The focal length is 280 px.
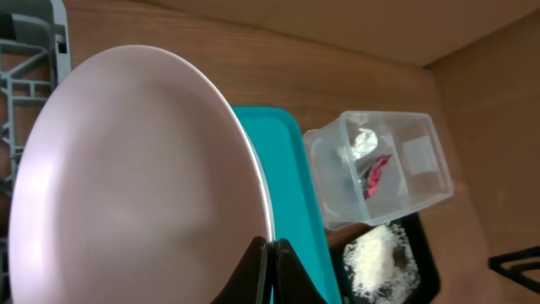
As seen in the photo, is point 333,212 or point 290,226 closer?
point 290,226

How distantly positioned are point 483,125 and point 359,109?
0.500 m

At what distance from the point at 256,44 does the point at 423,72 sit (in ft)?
2.232

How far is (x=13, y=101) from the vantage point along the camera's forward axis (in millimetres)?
274

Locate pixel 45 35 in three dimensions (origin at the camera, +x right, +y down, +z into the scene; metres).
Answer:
(-0.236, -0.123, 0.284)

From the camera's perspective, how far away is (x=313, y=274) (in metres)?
0.450

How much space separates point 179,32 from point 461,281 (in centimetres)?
88.3

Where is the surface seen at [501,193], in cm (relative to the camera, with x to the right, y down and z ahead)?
(71.1, 12.5, 83.6)

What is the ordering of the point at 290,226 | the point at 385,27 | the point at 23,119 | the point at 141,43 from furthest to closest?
the point at 385,27 > the point at 290,226 > the point at 141,43 > the point at 23,119

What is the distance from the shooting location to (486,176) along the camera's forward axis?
86.1 cm

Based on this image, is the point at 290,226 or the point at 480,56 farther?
the point at 480,56

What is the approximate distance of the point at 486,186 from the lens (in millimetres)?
864

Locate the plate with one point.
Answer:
[126, 186]

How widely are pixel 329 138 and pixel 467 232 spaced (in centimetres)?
64.2

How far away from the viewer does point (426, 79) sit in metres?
0.921

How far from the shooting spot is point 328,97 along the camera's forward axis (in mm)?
599

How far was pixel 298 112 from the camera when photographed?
0.532 m

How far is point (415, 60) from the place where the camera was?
0.843 metres
